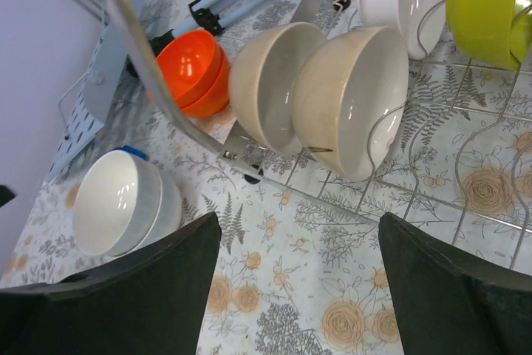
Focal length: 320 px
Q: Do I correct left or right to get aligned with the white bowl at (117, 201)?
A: It's left for the white bowl at (117, 201).
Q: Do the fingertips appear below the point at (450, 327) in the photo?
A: No.
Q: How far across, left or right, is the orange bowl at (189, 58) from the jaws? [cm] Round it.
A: I'd say 15 cm to the left.
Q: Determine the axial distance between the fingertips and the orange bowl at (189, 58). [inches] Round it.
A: 13 in more.
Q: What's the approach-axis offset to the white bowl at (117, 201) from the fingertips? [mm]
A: Estimated 152 mm.
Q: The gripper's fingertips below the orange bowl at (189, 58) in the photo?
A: Yes.
